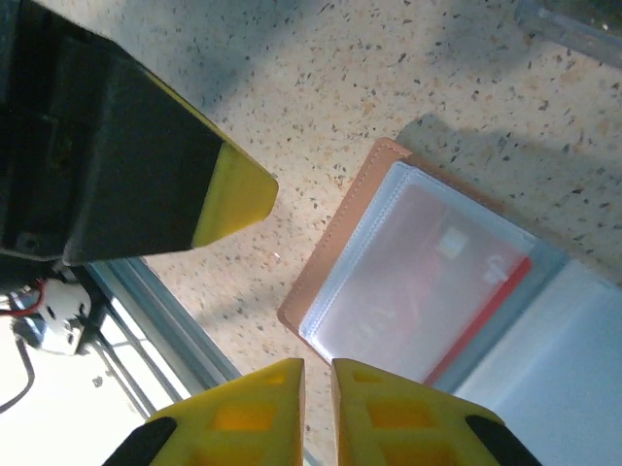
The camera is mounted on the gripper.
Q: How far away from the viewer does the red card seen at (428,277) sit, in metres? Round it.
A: 0.15
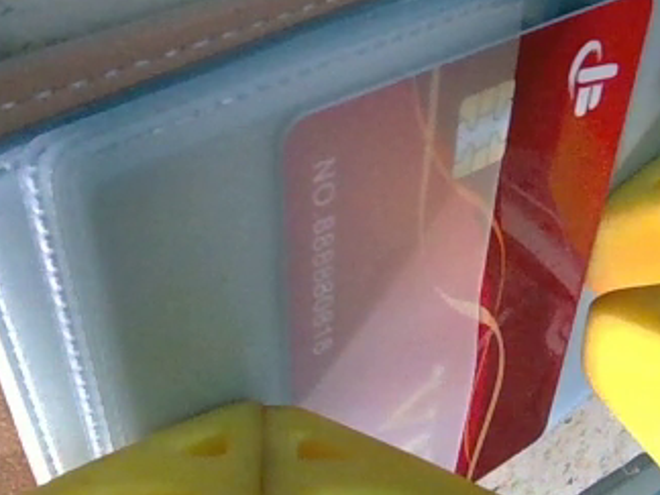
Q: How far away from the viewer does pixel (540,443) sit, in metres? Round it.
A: 0.19
